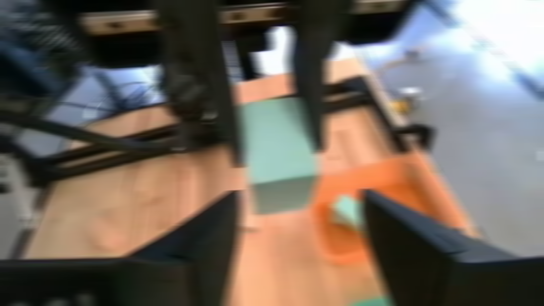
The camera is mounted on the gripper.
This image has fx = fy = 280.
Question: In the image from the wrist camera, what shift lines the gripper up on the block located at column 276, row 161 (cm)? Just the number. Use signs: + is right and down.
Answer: (-1.1, -1.0)

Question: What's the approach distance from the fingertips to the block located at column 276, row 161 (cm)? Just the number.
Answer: 1.6

